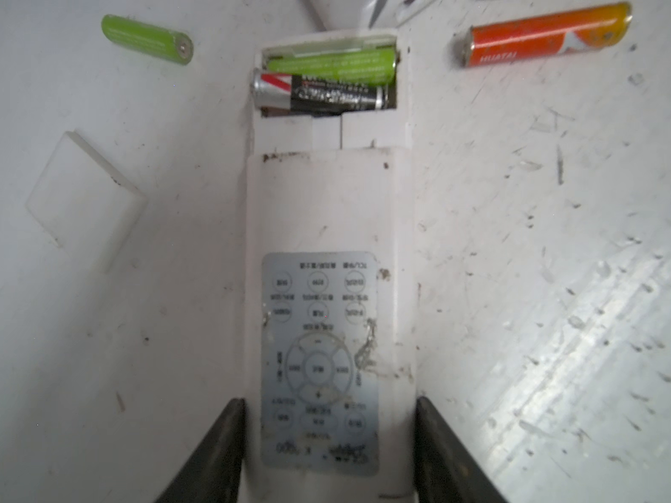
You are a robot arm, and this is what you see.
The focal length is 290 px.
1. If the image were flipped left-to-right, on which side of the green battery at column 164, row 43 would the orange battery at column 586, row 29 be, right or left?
left
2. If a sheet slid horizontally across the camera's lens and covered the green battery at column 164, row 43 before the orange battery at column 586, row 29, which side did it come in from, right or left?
left
